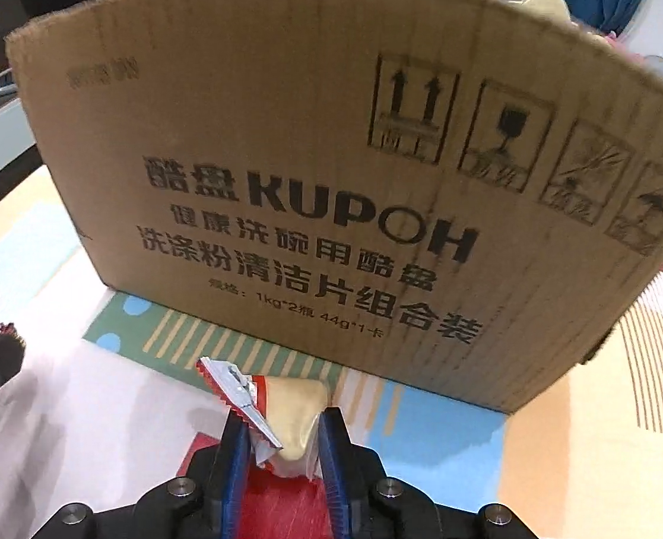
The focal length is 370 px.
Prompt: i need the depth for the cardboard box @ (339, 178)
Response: 3.7 inches.

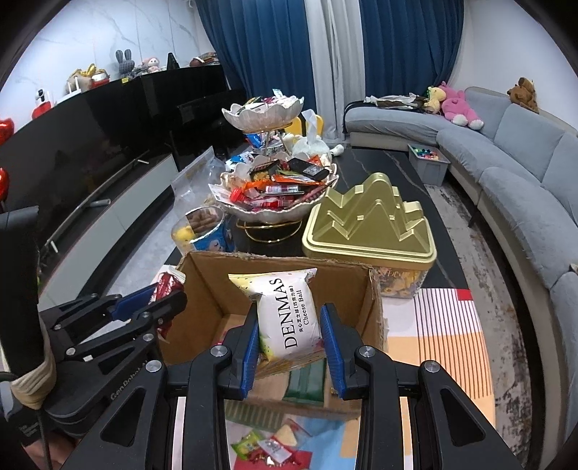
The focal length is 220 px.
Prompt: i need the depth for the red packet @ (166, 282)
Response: 6.4 inches.

